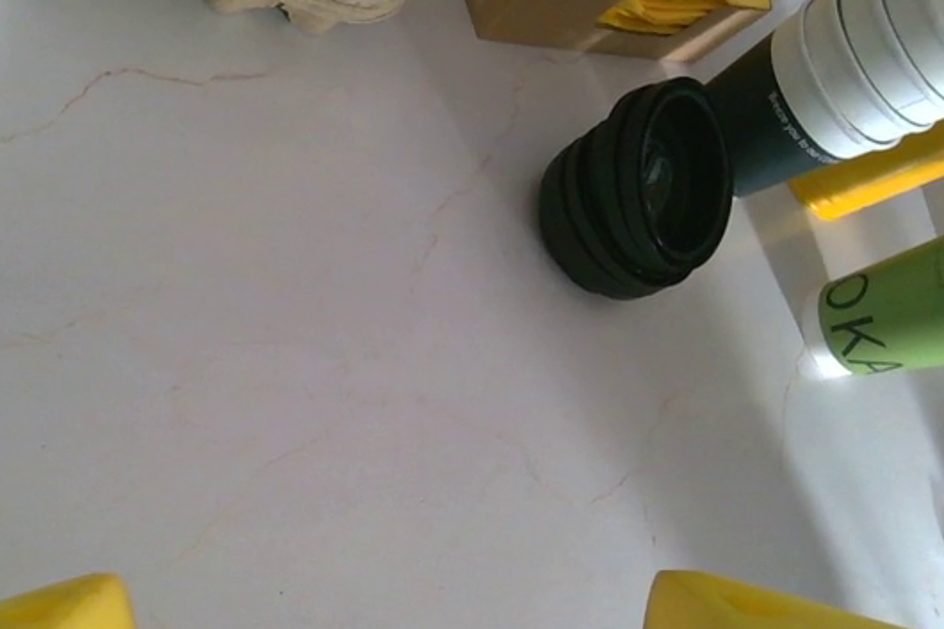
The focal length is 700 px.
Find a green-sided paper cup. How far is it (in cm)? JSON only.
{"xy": [877, 321], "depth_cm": 43.4}
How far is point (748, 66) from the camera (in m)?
0.370
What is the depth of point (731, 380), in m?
0.422
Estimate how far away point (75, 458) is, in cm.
23.6
